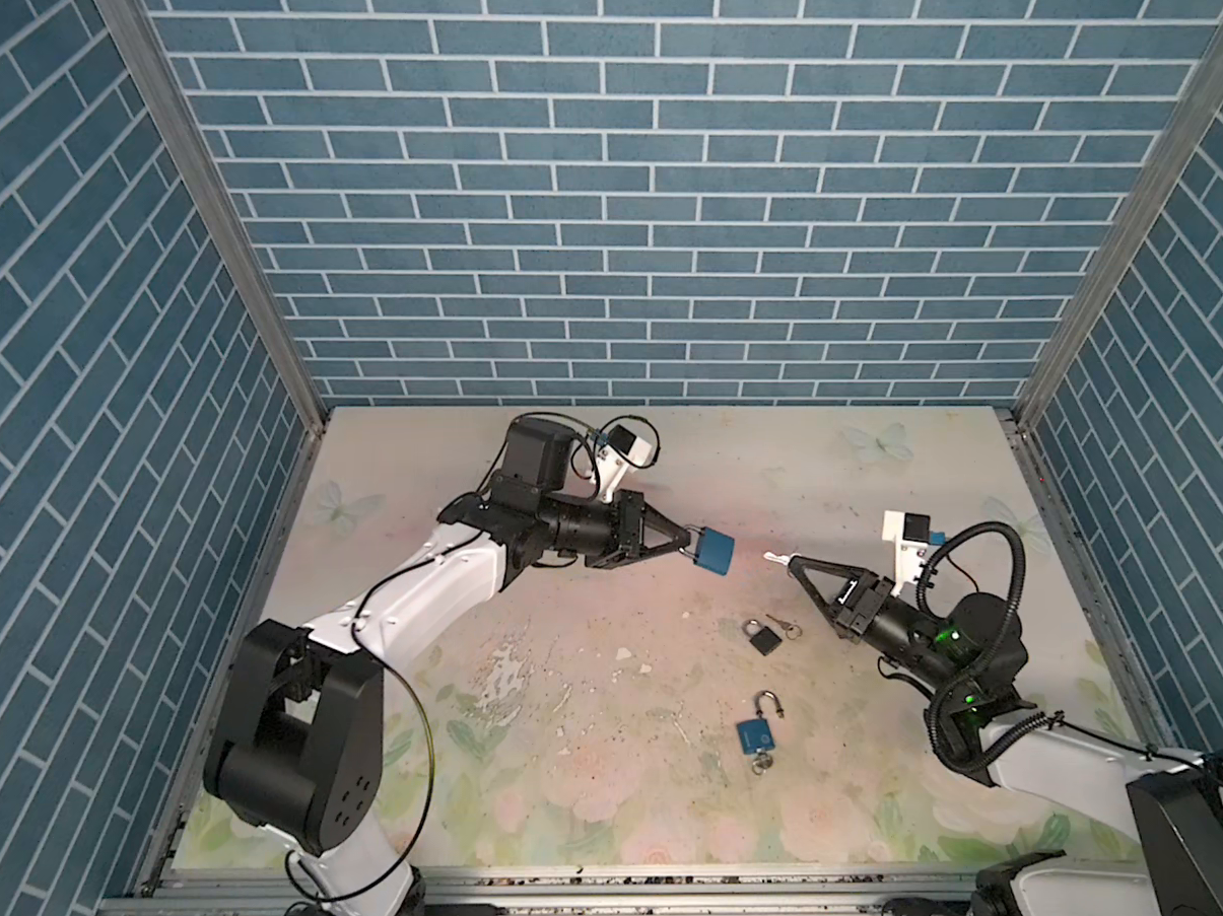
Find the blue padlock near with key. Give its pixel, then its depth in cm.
(755, 735), 88.3 cm
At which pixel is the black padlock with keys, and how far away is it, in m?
(765, 638), 0.976 m
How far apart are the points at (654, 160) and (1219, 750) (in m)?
0.973
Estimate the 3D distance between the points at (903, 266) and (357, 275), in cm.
77.4
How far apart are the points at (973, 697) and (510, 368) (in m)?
0.828
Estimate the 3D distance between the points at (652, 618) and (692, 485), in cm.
24.0
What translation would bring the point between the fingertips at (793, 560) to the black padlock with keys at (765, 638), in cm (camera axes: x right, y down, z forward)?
0.0, 12.1, 17.8
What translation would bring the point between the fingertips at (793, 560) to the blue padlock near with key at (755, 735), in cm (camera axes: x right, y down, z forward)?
-2.7, 21.7, 8.5
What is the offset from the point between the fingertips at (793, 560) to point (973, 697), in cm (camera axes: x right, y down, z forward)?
14.2, 11.2, -11.7
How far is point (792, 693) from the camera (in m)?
0.934
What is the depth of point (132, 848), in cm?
83.0
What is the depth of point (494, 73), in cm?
85.6
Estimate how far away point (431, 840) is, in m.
0.823
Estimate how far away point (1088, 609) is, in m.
1.040
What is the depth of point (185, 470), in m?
0.929
